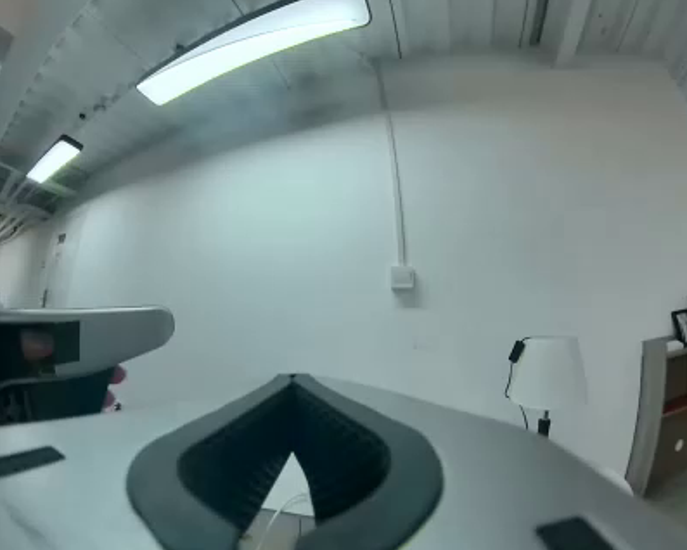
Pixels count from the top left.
For this image, is the point at x=291, y=40 less than 1.7m away from the camera? (Y/N)
=> Y
For this image, is the point at x=182, y=189 less than 0.7m away from the camera? (Y/N)
=> N
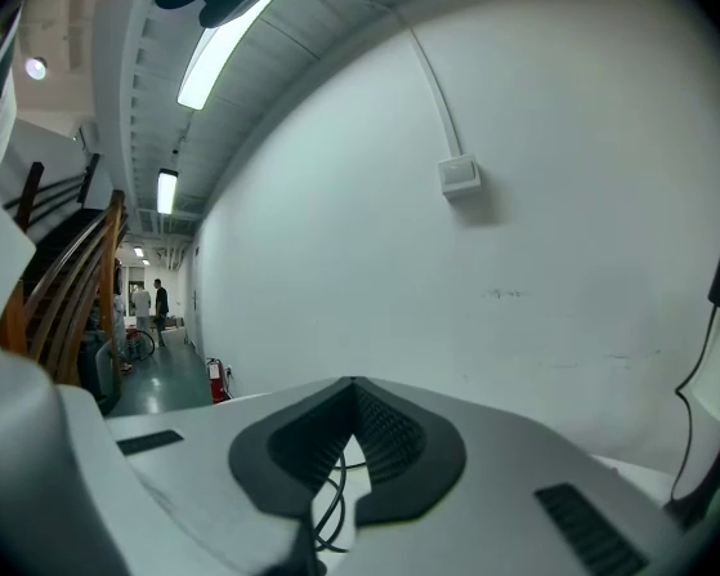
For this image, is the point at x=439, y=347 less than 0.6m away from the camera? (Y/N)
=> Y
For this image, is the point at x=416, y=228 less than 0.29m away from the camera? (Y/N)
=> N
